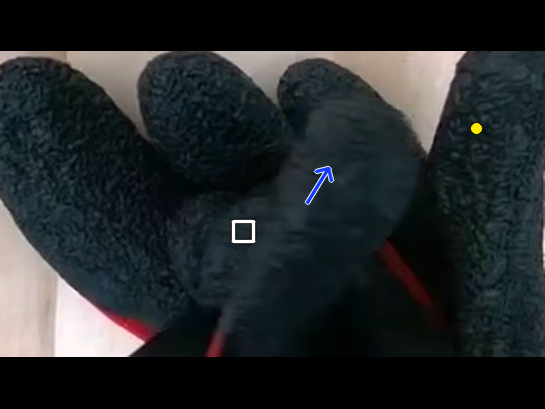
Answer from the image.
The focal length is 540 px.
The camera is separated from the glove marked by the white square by 8.6cm.
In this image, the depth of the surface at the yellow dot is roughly 9.3cm.
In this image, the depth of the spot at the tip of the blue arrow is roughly 7.5cm.
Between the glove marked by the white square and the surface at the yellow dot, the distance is 4.2cm.
